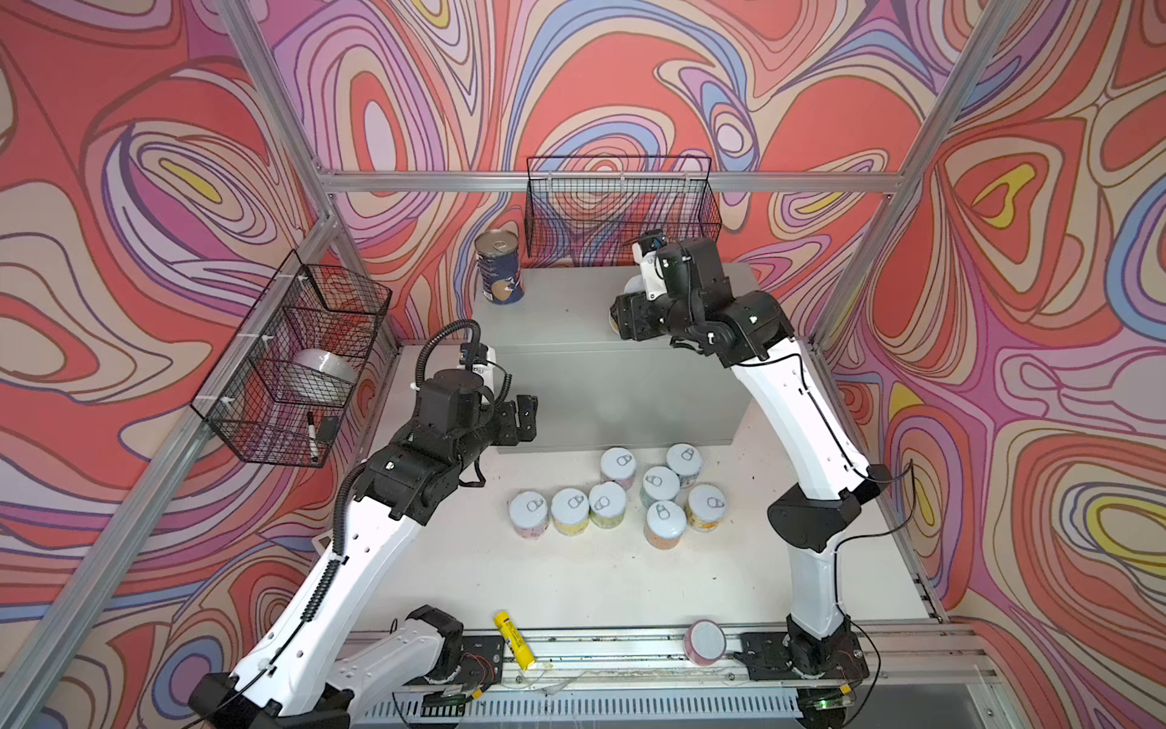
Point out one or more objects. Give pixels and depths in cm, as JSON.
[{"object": "dark blue tin can", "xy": [497, 250], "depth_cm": 73.4}, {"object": "back left pink can", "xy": [618, 465], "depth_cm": 92.9}, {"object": "silver tape roll", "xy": [323, 375], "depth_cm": 71.4}, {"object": "yellow glue tube", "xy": [525, 657], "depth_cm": 73.9}, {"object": "pink tape roll", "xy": [705, 641], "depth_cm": 72.8}]
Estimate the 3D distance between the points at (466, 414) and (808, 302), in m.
1.042
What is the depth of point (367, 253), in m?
1.050
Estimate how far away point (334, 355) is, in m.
0.750
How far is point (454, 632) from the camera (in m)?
0.666
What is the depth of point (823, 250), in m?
1.085
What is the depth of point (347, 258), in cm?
103.6
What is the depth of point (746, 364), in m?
0.499
